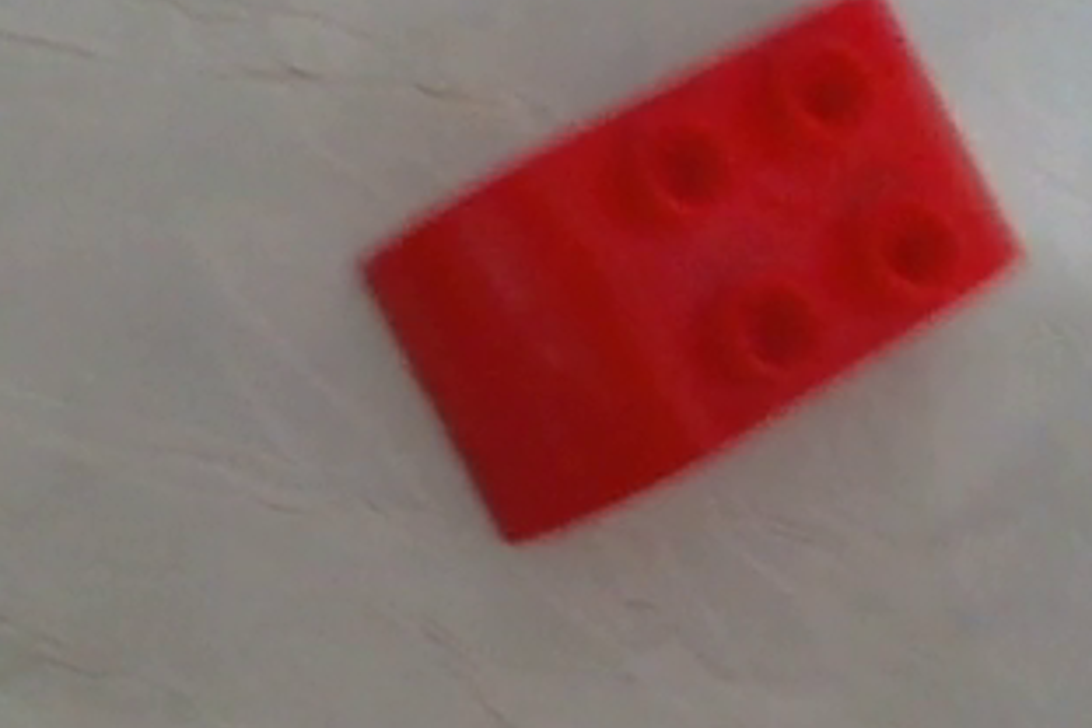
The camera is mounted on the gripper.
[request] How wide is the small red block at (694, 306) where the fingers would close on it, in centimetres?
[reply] ~3.1cm
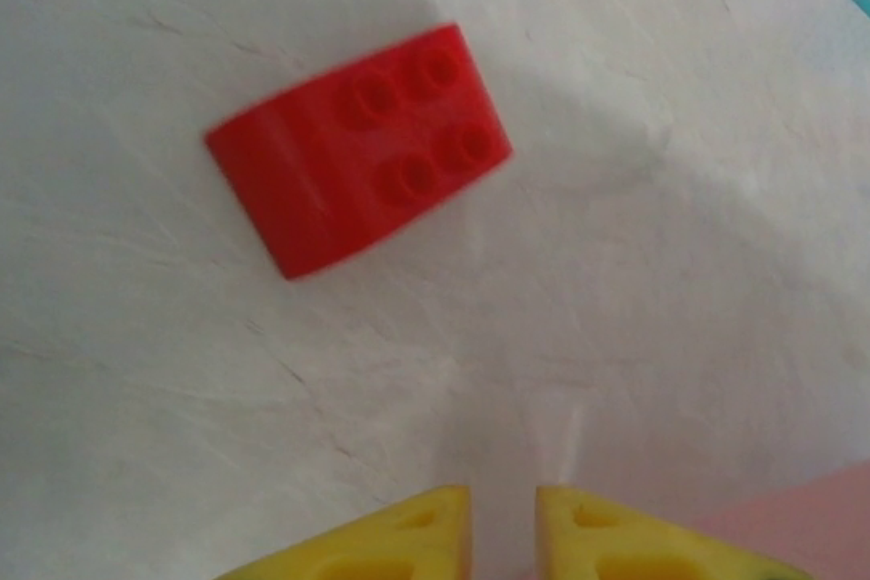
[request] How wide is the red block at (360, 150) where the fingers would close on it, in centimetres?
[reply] ~3.1cm
